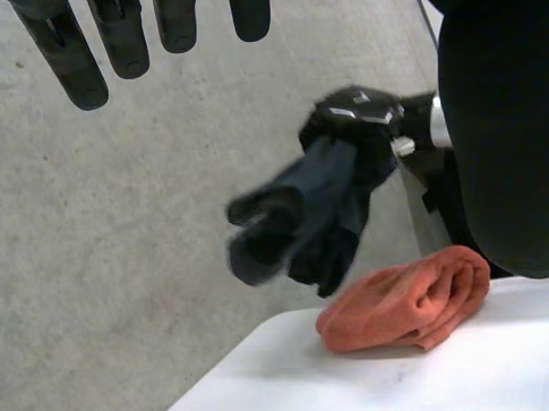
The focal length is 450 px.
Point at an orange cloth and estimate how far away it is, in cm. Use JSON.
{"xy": [404, 300], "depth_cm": 53.3}
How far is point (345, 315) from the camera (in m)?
0.634
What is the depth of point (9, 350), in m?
0.578
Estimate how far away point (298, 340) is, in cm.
75.9
